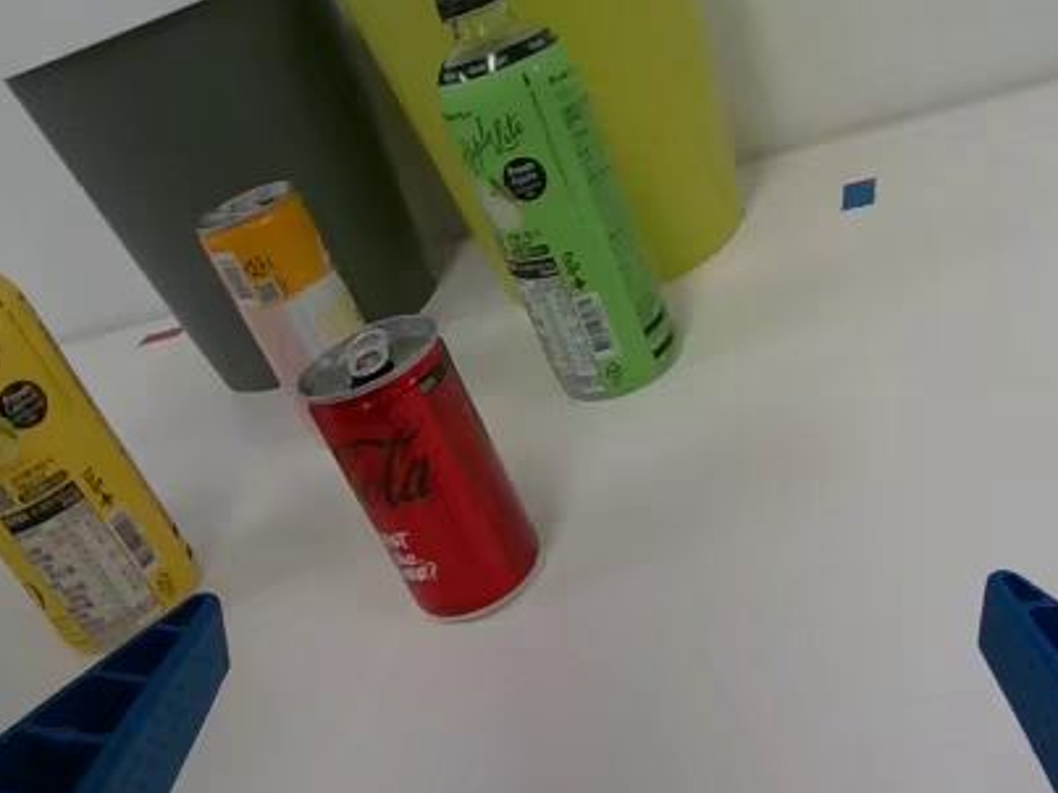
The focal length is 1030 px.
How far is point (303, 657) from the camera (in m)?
0.40
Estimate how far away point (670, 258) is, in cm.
58.6
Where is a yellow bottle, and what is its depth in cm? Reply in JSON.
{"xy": [53, 484], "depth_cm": 41.8}
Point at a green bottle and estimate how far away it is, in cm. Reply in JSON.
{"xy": [544, 195], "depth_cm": 44.3}
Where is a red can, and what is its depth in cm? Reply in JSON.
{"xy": [421, 468], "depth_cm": 35.0}
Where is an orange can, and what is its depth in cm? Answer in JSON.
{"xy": [271, 284], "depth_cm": 50.0}
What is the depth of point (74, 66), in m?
0.53
